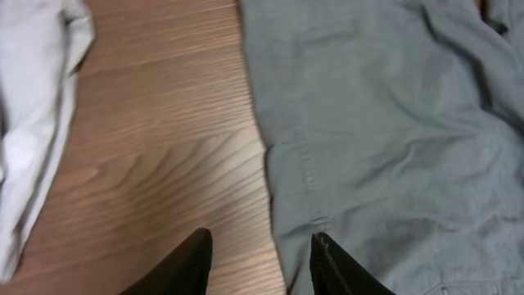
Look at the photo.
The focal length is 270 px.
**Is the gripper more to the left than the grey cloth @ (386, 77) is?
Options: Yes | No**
Yes

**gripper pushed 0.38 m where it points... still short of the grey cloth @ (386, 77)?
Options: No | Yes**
No

